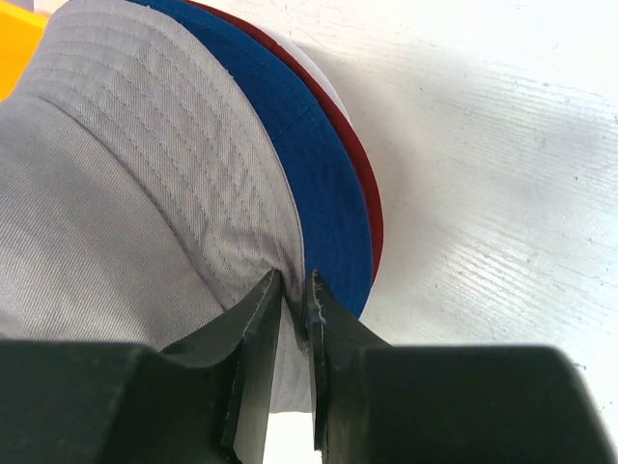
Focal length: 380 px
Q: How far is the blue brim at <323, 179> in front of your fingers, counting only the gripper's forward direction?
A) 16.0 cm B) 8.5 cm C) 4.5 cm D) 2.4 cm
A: C
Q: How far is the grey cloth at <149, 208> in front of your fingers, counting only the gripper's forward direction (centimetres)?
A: 1.6 cm
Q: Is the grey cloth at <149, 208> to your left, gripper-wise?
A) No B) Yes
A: B
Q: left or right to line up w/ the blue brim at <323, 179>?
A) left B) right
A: B
